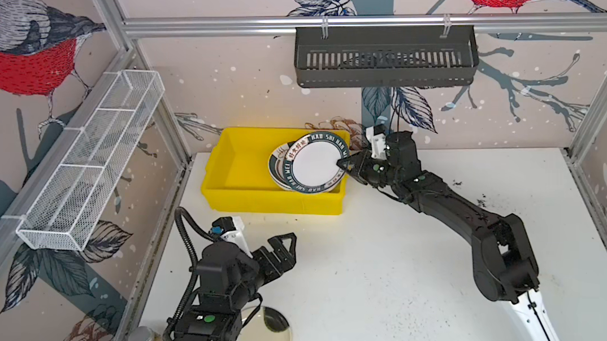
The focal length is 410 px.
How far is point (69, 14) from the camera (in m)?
0.82
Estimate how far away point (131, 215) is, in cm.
101.6
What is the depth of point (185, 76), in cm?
110.1
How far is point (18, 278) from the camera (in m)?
0.69
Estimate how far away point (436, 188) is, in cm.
82.6
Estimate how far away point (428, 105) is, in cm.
119.0
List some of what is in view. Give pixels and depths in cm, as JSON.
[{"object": "black hanging basket", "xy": [325, 56], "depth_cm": 97.2}, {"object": "white wire mesh basket", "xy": [64, 213], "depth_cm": 71.7}]
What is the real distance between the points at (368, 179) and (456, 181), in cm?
33.6
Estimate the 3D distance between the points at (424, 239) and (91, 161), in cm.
73.0
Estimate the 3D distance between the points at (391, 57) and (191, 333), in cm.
82.7
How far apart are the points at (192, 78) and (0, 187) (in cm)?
54.3
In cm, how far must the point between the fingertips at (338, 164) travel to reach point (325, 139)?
9.6
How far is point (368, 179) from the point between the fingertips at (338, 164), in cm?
10.8
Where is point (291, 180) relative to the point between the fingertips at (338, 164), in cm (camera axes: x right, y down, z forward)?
-12.1, 4.2, 1.8
